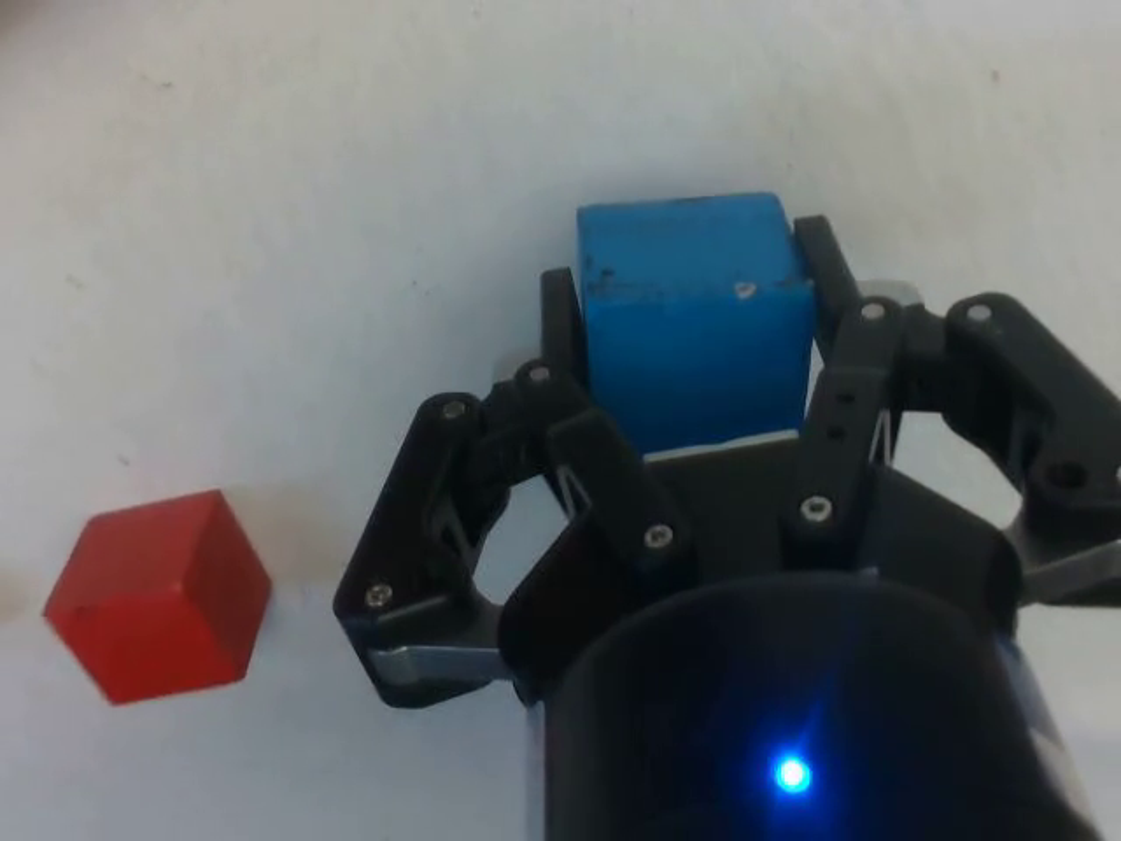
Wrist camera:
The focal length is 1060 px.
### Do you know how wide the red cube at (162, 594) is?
~7.7cm.

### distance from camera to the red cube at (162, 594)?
~34.2cm.

